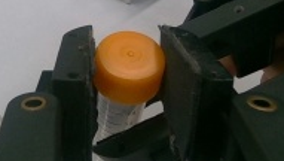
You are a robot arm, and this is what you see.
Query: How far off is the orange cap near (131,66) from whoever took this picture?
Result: It's 9.7 centimeters away.
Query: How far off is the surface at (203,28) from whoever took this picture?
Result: It's 12.8 centimeters away.
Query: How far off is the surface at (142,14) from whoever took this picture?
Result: It's 34.1 centimeters away.
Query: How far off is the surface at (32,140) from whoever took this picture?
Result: It's 5.9 centimeters away.
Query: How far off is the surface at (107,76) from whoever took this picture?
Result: It's 9.5 centimeters away.
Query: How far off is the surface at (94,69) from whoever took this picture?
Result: It's 9.5 centimeters away.
